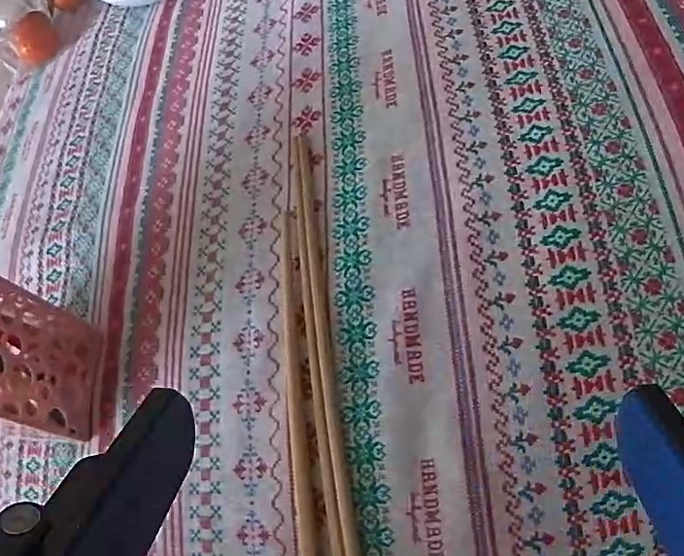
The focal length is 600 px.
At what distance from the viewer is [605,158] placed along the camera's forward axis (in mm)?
230

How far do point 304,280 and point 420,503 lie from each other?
0.110m

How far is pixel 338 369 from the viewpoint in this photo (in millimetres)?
251

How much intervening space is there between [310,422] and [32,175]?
1.022ft

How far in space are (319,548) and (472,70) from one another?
22.9 centimetres

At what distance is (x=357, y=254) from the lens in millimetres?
266

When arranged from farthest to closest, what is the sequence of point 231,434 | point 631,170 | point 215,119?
point 215,119
point 231,434
point 631,170

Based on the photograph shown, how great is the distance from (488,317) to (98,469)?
0.565 feet

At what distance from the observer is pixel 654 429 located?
0.093m

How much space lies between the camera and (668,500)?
84 millimetres

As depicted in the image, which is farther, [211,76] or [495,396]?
[211,76]

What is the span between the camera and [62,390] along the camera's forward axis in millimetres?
288

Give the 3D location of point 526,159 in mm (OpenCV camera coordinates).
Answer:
(79, -51, 247)

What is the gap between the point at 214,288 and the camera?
0.975 feet

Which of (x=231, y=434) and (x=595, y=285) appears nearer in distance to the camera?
(x=595, y=285)

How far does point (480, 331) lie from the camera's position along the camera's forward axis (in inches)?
9.00

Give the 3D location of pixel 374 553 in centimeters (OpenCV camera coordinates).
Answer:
(1.0, 10.5, 21.2)

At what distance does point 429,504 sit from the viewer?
0.211 m

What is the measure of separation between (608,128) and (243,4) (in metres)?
0.266

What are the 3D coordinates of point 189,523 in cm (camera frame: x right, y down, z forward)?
(-7.1, 11.2, 25.2)

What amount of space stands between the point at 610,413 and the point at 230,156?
236mm

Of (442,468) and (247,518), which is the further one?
(247,518)

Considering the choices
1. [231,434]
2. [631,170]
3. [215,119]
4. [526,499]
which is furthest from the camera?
[215,119]
